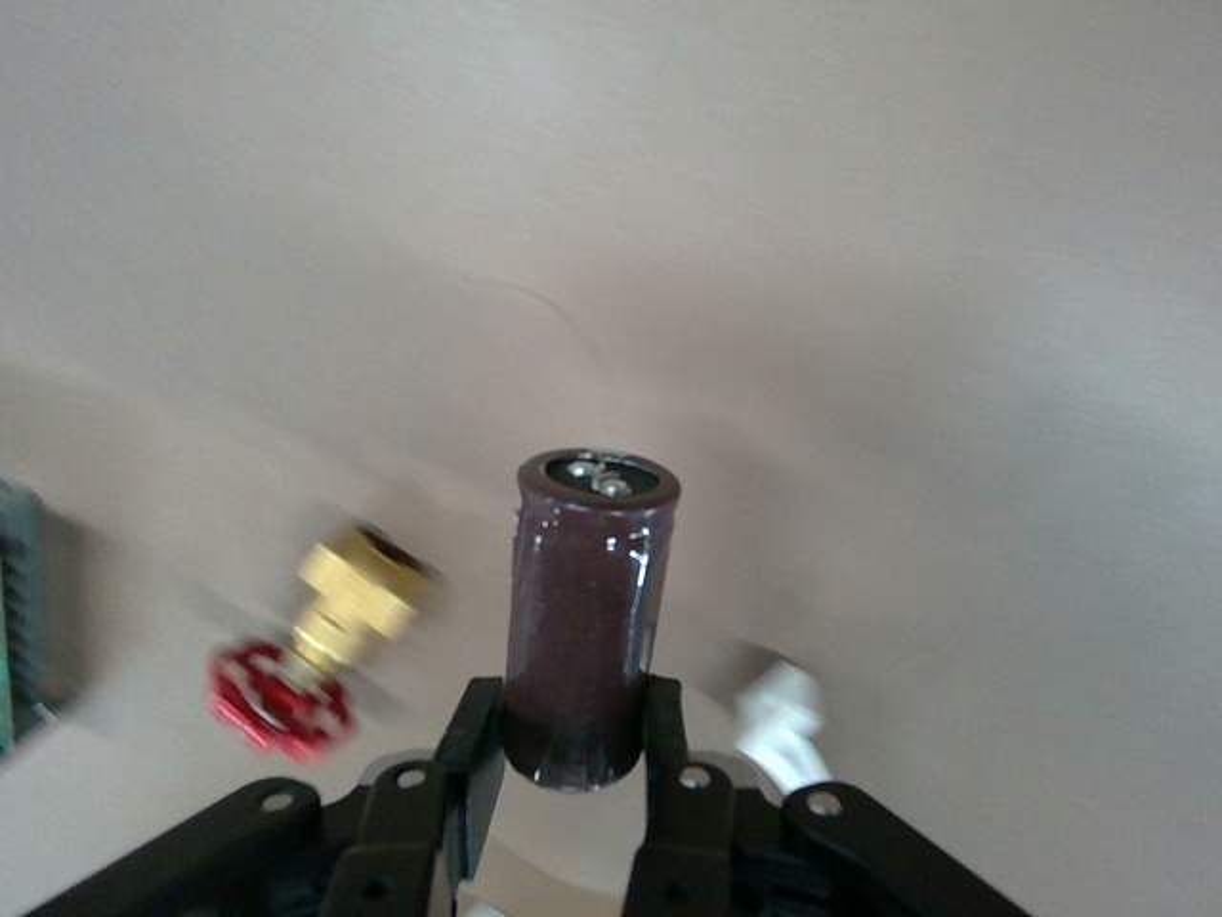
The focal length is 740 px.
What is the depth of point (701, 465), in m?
0.238
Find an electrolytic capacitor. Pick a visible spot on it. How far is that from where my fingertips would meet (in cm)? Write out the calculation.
Where the fingertips would meet: pixel (570, 746), depth ≈ 16.4 cm
Electrolytic capacitor: pixel (585, 616), depth ≈ 13.5 cm
Forward = object depth − fingertip depth = 13.5 − 16.4 = -2.9 cm
Right of the fingertips ≈ 0.4 cm
Down from the fingertips ≈ -3.5 cm
Distance = √(forward² + right² + down²) = √((-2.9)² + 0.4² + (-3.5)²) = 4.6 cm
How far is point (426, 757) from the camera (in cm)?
12.5
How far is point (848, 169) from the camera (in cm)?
20.5
